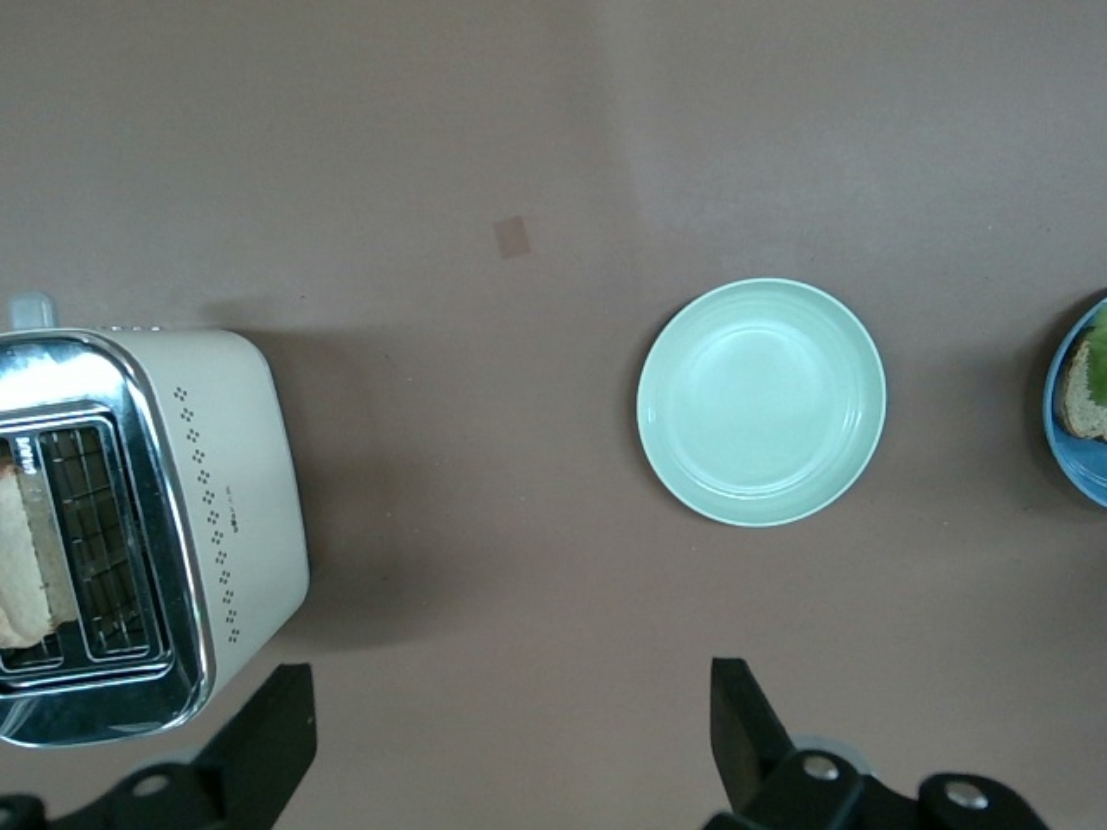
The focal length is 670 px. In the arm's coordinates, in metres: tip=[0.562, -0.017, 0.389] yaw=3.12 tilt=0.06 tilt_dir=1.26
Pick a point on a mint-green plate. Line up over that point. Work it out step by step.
Mint-green plate: at (763, 396)
Going straight down, the gripper lands at: (555, 425)
Error right in the picture ≈ 0.171 m
Error up in the picture ≈ 0.022 m
Picture right, in the arm's axes = (cos(yaw), sin(yaw)) = (cos(3.12), sin(3.12)) = (-1.000, 0.022)
Picture up, in the arm's axes = (-sin(yaw), cos(yaw)) = (-0.022, -1.000)
Move = error right × picture right + error up × picture up = 0.171 × (-1.000, 0.022) + 0.022 × (-0.022, -1.000) = (-0.171, -0.018) m
Target = tip + move = (0.562, -0.017) + (-0.171, -0.018) = (0.391, -0.035) m
Distance to move = √((-0.171)² + (-0.018)²) = 0.172 m
Lined up already (within 0.02 m)? 0.172 ≥ 0.02, so no
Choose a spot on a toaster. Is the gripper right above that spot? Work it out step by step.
Toaster: at (151, 502)
Going straight down, the gripper lands at: (555, 425)
Error right in the picture ≈ -0.229 m
Error up in the picture ≈ -0.013 m
Picture right, in the arm's axes = (cos(yaw), sin(yaw)) = (cos(3.12), sin(3.12)) = (-1.000, 0.022)
Picture up, in the arm's axes = (-sin(yaw), cos(yaw)) = (-0.022, -1.000)
Move = error right × picture right + error up × picture up = -0.229 × (-1.000, 0.022) + (-0.013) × (-0.022, -1.000) = (0.229, 0.008) m
Target = tip + move = (0.562, -0.017) + (0.229, 0.008) = (0.791, -0.009) m
Distance to move = √(0.229² + 0.008²) = 0.229 m
Lined up (within 0.02 m)? 0.229 ≥ 0.02, so no
